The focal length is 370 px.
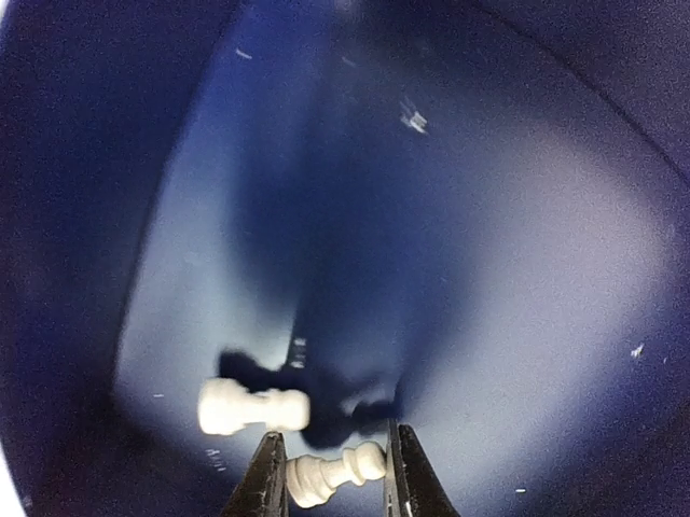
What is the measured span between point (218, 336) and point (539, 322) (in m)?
0.085

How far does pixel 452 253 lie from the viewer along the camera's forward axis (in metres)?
0.082

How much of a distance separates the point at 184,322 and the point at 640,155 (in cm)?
12.8

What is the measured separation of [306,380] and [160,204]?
60mm

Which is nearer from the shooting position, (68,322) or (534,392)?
(68,322)

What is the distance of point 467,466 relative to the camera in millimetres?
102

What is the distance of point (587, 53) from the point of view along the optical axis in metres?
0.062

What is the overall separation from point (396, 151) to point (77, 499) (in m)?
0.139

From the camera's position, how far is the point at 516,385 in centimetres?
9.0

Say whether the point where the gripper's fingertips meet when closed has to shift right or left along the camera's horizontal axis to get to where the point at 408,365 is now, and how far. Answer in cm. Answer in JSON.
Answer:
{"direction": "right", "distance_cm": 1.9}

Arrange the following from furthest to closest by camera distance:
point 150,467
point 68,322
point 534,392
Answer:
point 150,467 > point 534,392 > point 68,322

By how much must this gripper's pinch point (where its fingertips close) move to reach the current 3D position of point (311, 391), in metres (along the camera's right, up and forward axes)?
(-0.007, 0.016, 0.004)

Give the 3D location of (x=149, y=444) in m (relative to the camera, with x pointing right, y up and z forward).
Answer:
(-0.071, -0.070, 0.115)

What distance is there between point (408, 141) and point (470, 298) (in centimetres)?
3.9

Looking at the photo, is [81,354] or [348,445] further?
[348,445]

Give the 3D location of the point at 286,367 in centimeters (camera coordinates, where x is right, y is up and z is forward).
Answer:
(-1.4, -2.9, 9.6)

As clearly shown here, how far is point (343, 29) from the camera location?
6.8 centimetres

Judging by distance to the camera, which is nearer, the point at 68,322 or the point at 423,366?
the point at 68,322

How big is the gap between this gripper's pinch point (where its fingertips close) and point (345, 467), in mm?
6

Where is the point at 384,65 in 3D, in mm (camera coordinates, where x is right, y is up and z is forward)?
(10, 41, 70)

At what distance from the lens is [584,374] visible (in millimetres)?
87

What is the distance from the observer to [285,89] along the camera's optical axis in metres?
0.074

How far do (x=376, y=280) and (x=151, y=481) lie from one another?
0.375ft

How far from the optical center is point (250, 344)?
9.5 cm

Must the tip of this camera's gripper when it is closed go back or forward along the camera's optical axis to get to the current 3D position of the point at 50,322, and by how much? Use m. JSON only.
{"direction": "back", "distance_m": 0.033}

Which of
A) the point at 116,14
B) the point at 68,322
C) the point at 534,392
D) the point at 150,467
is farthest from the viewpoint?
the point at 150,467

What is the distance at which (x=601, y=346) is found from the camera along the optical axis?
0.084 meters
